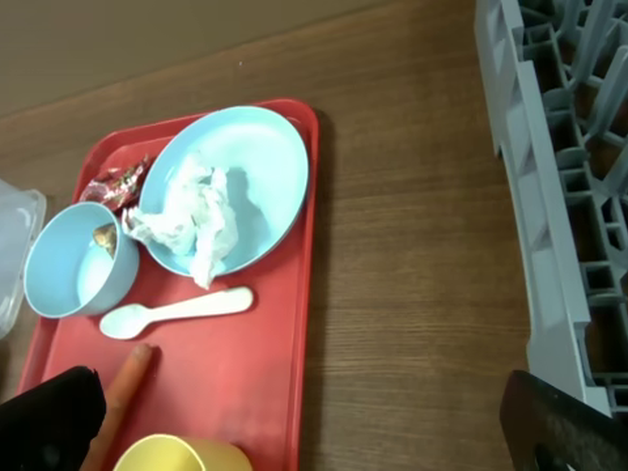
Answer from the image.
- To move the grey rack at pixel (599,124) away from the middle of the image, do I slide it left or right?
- Right.
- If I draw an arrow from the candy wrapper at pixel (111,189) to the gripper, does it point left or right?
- Right.
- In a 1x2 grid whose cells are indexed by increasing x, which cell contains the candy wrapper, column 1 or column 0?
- Column 0.
